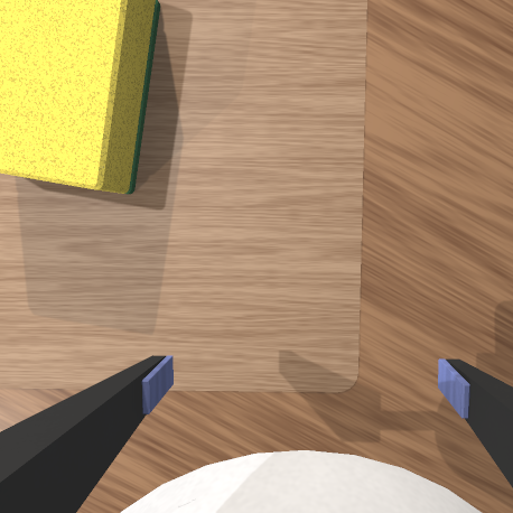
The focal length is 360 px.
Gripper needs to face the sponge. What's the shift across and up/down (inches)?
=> 4.7 to the left, 5.0 up
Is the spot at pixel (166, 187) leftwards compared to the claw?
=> Yes
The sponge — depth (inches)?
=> 6.8
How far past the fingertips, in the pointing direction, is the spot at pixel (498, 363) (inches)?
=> 3.1
